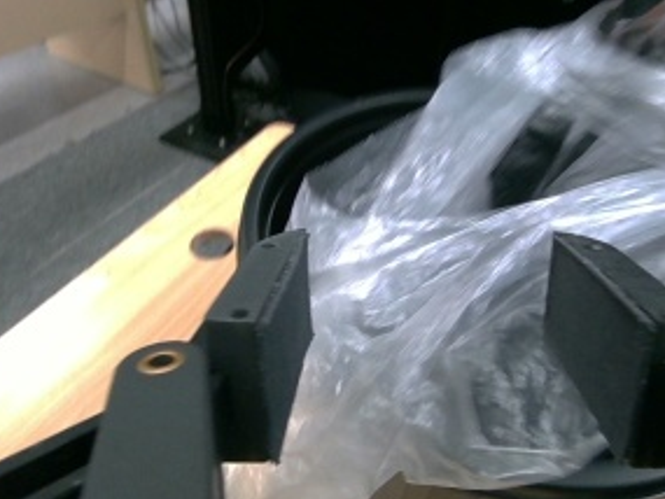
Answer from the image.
pixel [257, 52] depth (from camera): 1.77 meters
pixel [250, 5] to pixel [1, 269] dist: 1.06 meters
depth reading for pixel [1, 269]: 1.42 meters
